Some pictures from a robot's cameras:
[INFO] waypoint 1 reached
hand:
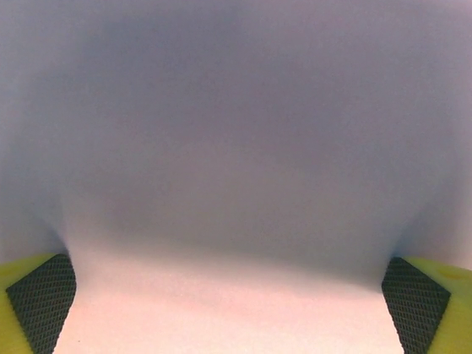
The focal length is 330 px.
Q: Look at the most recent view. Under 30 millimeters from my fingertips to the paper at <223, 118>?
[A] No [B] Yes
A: [A]
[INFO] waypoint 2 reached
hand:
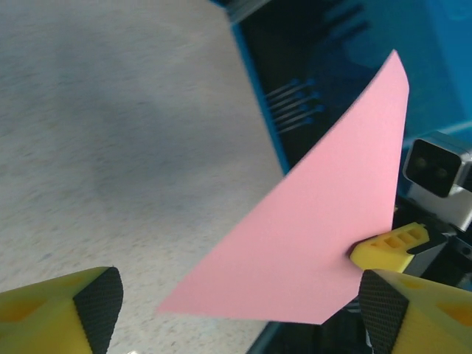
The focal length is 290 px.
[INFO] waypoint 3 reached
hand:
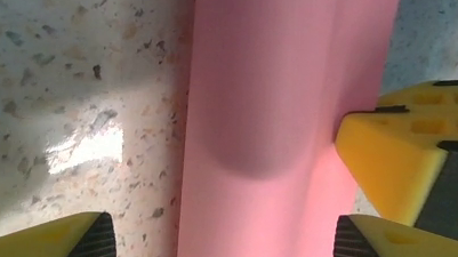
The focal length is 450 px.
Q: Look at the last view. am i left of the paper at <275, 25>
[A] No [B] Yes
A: [B]
